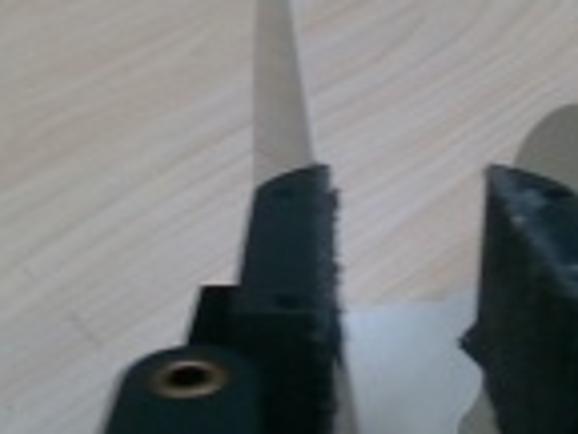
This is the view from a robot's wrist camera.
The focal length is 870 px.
- Which is nearer to us in this shot, pixel (206, 419) or pixel (547, 102)?
- pixel (206, 419)
- Identify the one closer to the camera: pixel (30, 387) or pixel (571, 78).
- pixel (30, 387)
- Quick one: pixel (34, 335) or pixel (26, 142), which is farther out from the camera?
- pixel (26, 142)
- Could you estimate how far pixel (30, 319) is from the camera?
- 30.1 centimetres
